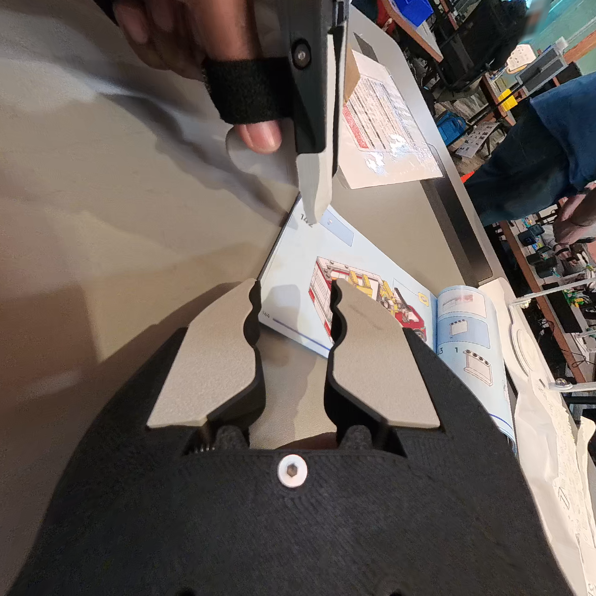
1. What's the z-distance of point (x=89, y=186) from the camera?
[a] 21 cm
[b] 57 cm
[c] 34 cm
[d] 12 cm
d
2. Is point (x=75, y=444) nearer to the point the photo was taken from than point (x=176, y=249)?
[a] No
[b] Yes
b
3. How far is point (x=311, y=162) to point (x=75, y=444)?
[a] 16 cm
[b] 27 cm
[c] 9 cm
[d] 6 cm
a
4. Where along the depth axis is point (x=311, y=162), counting from the camera?
[a] 7 cm
[b] 13 cm
b
5. Depth reading at point (x=166, y=109)?
[a] 11 cm
[b] 25 cm
[c] 7 cm
[d] 16 cm
d
6. distance point (x=89, y=186) and point (x=409, y=140)
[a] 24 cm
[b] 13 cm
[c] 77 cm
[d] 43 cm
d
7. In terms of depth, which comes first from the camera: point (x=409, y=140) or point (x=584, y=314)?
[a] point (x=409, y=140)
[b] point (x=584, y=314)
a
